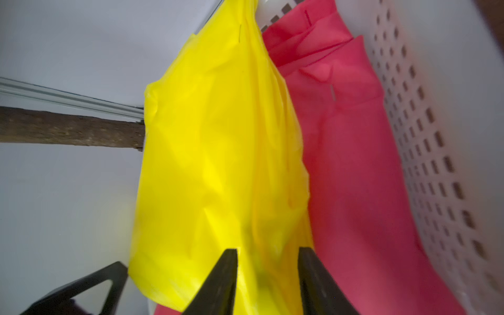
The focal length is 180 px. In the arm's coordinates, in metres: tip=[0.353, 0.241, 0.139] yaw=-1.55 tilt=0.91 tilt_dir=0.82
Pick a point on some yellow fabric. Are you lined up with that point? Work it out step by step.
Yellow fabric: at (226, 169)
Where the gripper would land if lowered straight down: (266, 261)
Offset right in the picture: about -0.023 m
Offset up in the picture: about 0.045 m
Picture right, in the arm's axes = (cos(yaw), sin(yaw)) = (cos(-1.55), sin(-1.55)) = (0.021, -1.000)
Picture up, in the arm's axes = (-sin(yaw), cos(yaw)) = (1.000, 0.021)
Move = offset right * picture right + offset up * picture up = -0.023 * (0.021, -1.000) + 0.045 * (1.000, 0.021) = (0.045, 0.024) m
Goal = tip + move = (0.353, 0.241) + (0.045, 0.024) = (0.398, 0.265) m
Distance to move = sqrt(0.045^2 + 0.024^2) = 0.051 m
Lined up (within 0.02 m)? 0.051 >= 0.02, so no
